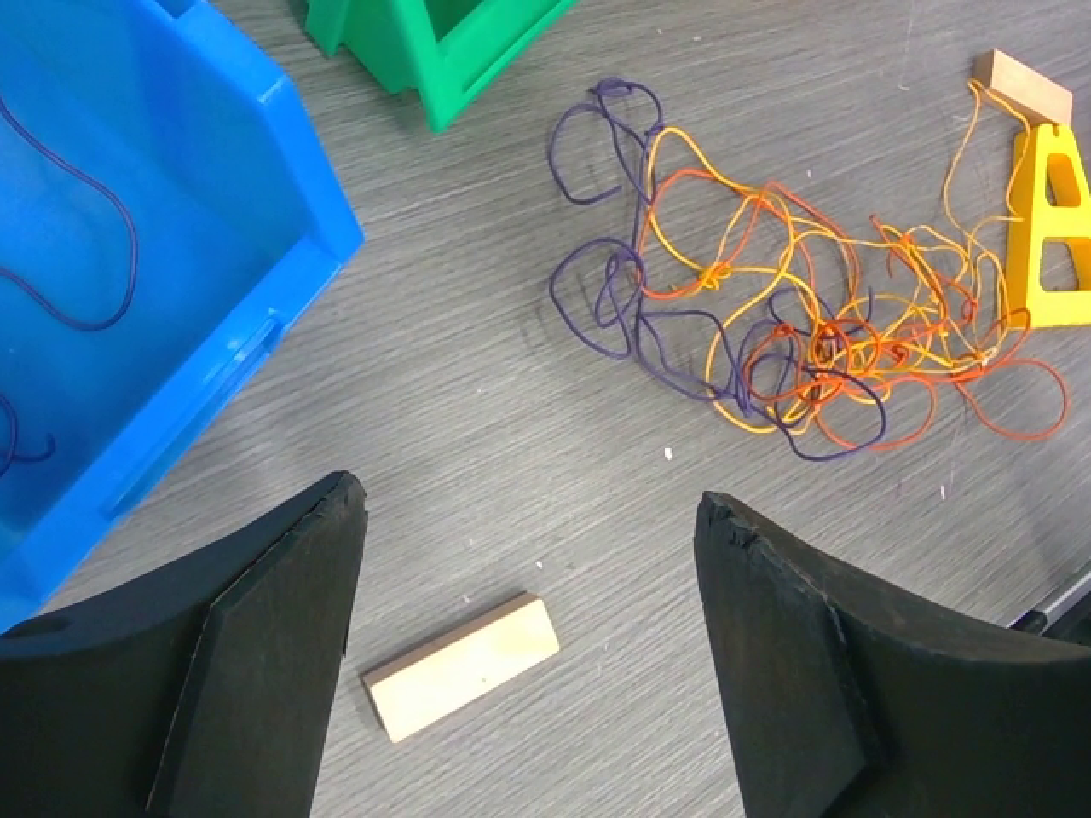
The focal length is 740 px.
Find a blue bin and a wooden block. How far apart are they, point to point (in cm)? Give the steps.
Blue bin: pixel (142, 86), depth ≈ 20.5 cm
Wooden block: pixel (469, 660), depth ≈ 28.6 cm
Gap across the image ≈ 20.6 cm
Depth gap = 28.6 − 20.5 = 8.1 cm
Distance = √(gap across the image² + depth gap²) = √(20.6² + 8.1²) = 22.1 cm
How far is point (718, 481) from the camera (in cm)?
35.5
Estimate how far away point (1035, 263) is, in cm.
43.8
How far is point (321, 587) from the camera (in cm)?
12.1
